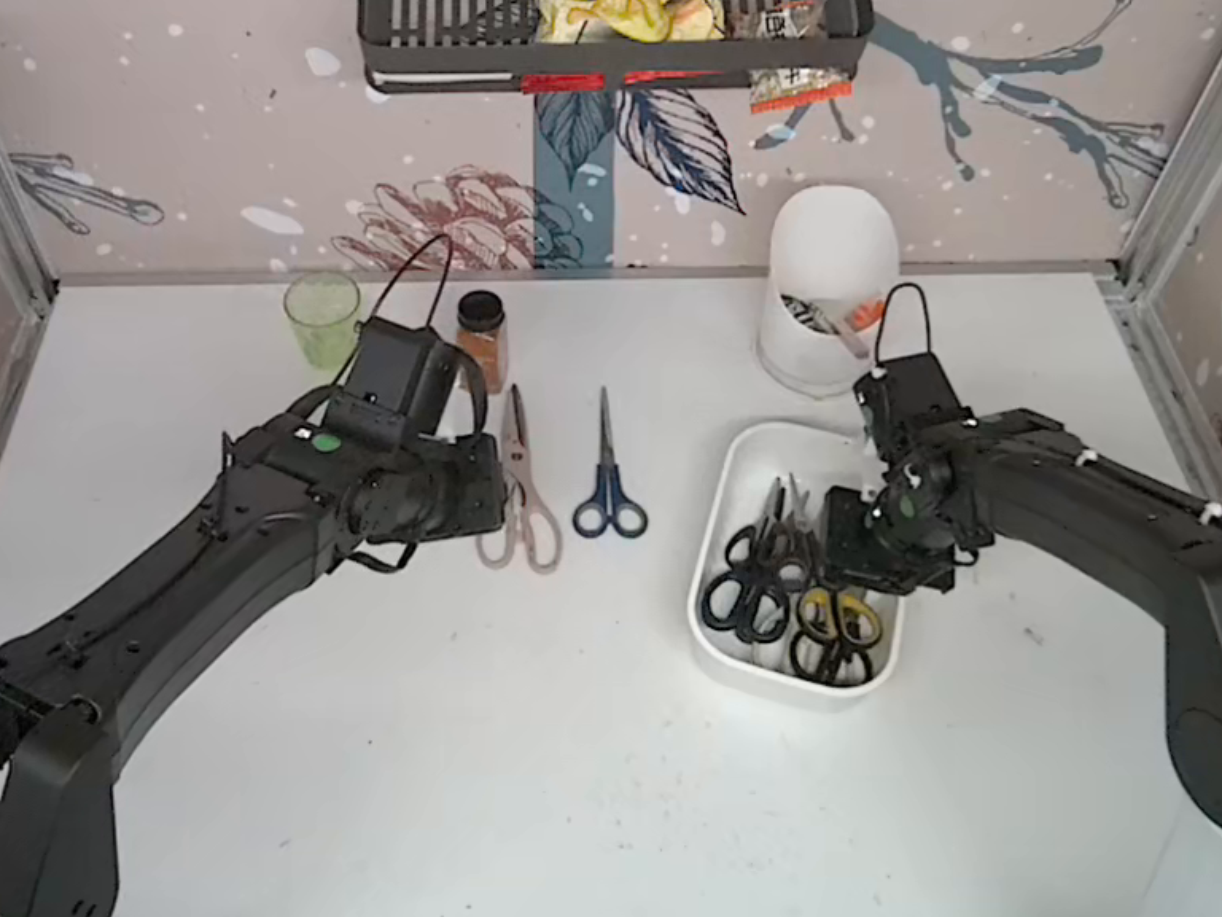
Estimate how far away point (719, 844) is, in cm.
86.0
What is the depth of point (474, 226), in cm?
124.5
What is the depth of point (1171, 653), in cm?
53.3
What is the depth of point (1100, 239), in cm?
125.6
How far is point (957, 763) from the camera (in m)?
0.892
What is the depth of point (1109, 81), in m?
1.125
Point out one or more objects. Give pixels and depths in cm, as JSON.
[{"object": "blue handled scissors", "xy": [610, 508], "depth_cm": 103.7}, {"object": "small snack packet", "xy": [767, 88], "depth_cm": 91.0}]
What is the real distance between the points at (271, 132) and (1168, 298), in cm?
97.3
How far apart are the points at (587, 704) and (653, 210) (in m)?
0.537
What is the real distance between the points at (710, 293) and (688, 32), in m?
0.396
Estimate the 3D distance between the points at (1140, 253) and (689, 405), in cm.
53.4
